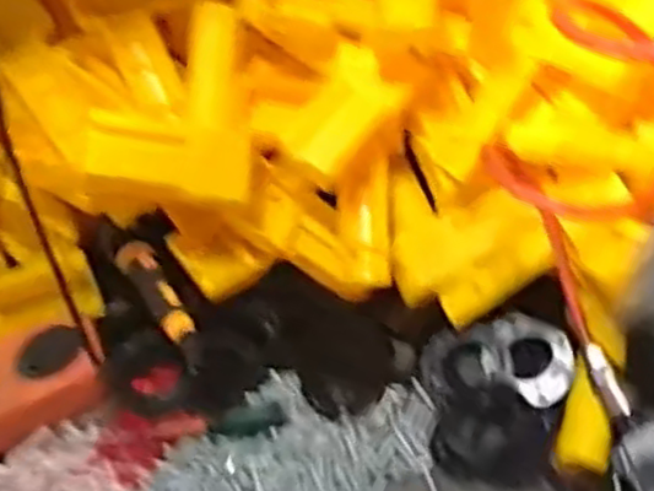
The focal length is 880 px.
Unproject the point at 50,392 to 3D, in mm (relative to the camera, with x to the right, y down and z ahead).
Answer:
(-166, 88, 562)

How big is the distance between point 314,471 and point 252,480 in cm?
3.8

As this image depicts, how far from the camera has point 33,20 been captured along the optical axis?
24.16 inches

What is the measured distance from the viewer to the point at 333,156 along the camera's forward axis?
22.63 inches

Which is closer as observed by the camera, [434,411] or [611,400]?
[611,400]

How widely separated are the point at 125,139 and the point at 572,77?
0.935ft

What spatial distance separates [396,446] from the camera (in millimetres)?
562

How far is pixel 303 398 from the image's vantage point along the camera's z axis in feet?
1.911

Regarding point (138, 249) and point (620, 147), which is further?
point (138, 249)

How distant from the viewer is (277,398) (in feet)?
1.905

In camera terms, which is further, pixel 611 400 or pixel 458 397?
pixel 458 397

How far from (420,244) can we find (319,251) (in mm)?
70

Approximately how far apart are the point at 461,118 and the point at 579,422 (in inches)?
8.50

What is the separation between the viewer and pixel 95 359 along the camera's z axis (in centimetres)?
56.6

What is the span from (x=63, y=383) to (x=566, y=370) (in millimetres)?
317

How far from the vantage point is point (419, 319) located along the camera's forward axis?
2.052 feet

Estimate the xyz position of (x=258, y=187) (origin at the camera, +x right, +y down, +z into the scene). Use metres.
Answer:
(-0.047, -0.041, 0.622)

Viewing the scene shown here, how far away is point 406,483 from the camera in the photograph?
55.0 cm

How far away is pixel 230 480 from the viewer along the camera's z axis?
0.550 metres

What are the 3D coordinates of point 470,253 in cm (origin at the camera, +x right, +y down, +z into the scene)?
(9.9, 0.5, 60.2)

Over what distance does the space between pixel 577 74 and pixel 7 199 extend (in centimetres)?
36.4
